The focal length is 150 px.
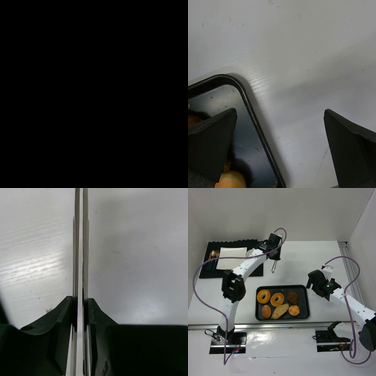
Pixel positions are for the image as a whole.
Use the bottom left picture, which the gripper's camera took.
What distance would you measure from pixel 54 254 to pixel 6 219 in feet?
0.219

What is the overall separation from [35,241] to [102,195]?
0.094m

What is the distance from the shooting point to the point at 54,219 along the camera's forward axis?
17.6 cm

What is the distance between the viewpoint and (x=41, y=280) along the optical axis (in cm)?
19.2

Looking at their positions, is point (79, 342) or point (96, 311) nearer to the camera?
point (96, 311)

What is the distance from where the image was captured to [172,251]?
0.649 feet

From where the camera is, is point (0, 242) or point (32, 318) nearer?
point (0, 242)

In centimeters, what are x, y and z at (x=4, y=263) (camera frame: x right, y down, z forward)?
(-11.0, -2.3, 18.3)

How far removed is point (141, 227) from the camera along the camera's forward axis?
0.187m

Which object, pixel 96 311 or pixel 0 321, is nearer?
pixel 96 311

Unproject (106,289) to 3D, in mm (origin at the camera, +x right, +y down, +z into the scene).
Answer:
(16, 10, 202)

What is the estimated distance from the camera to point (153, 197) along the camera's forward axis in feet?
0.590

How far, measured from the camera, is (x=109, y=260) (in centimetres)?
19.4

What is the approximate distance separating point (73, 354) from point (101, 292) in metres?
0.099

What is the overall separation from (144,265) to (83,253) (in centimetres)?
7.8

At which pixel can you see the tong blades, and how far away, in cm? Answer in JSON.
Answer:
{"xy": [86, 246], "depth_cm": 18.7}

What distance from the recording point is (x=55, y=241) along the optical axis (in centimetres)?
18.2

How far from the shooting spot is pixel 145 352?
0.030 metres
